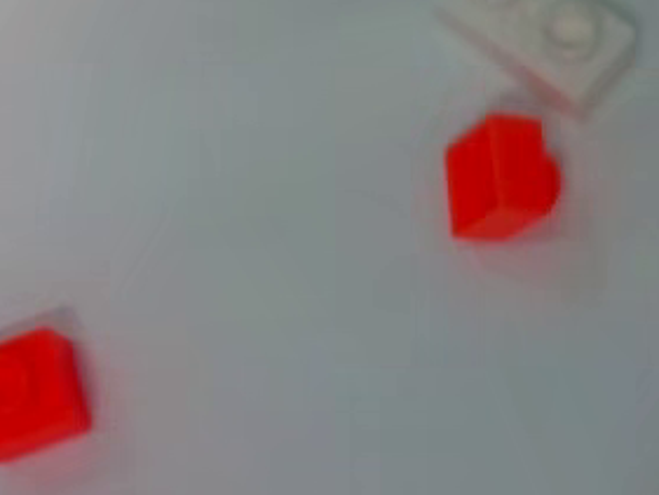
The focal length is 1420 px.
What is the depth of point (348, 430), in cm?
21.8
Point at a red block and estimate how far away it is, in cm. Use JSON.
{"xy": [24, 404], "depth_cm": 21.7}
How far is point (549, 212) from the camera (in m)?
0.223
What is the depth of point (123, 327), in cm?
22.6
